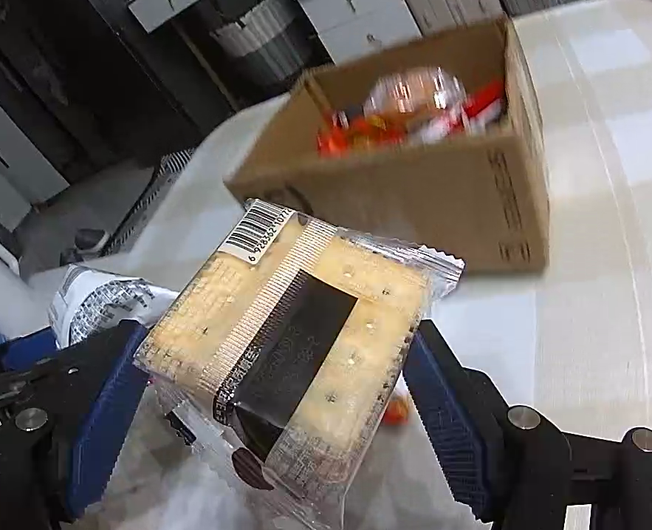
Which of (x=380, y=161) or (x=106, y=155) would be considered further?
(x=106, y=155)

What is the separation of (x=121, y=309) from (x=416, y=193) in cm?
16.4

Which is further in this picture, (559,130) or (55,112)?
(55,112)

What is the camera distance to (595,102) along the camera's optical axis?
1.053 ft

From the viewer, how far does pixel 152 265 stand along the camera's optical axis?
1.699ft

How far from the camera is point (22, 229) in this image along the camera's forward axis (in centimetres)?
313.6

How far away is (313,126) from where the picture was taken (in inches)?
15.05

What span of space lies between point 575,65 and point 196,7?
1.848m

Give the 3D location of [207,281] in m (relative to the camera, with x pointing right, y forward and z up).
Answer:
(-0.029, 0.109, -0.004)

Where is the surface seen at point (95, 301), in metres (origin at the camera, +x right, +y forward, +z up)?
(-0.096, 0.174, -0.017)

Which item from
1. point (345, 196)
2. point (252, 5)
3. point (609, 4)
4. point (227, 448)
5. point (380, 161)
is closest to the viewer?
point (227, 448)

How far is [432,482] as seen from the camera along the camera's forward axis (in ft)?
0.696

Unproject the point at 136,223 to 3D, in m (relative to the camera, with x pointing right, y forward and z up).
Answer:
(-0.883, 1.994, 0.184)

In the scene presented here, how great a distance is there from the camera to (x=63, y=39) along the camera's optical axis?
71.46 inches

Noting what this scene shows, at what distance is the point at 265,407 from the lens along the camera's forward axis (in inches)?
3.72

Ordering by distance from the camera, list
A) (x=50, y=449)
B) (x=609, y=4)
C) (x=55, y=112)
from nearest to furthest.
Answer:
(x=50, y=449) < (x=609, y=4) < (x=55, y=112)

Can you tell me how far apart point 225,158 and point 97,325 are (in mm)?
488

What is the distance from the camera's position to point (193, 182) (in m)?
0.623

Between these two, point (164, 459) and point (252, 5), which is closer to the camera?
point (164, 459)

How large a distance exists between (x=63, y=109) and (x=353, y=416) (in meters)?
2.893

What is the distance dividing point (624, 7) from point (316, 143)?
40.7 centimetres

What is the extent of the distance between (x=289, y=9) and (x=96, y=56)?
3.351 feet

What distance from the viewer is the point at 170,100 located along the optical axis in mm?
1980
